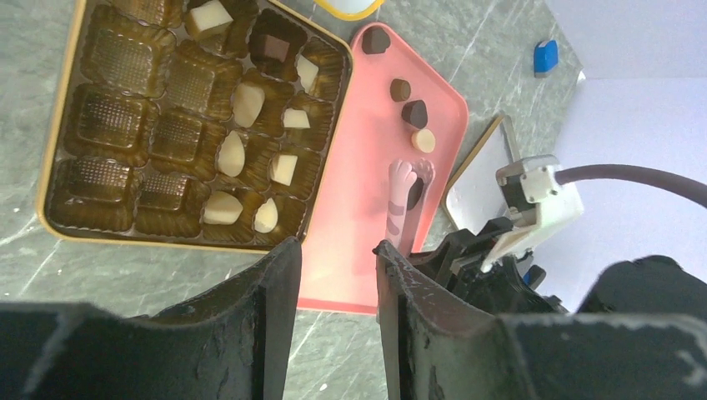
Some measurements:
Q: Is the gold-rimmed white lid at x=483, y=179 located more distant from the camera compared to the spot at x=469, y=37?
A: yes
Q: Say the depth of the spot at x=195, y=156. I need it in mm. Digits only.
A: 277
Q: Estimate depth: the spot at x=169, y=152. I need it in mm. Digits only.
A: 268
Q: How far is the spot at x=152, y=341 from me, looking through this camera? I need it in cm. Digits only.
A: 4
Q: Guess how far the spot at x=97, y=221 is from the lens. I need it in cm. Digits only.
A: 22
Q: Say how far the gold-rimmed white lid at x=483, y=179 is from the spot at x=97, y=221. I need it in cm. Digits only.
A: 52
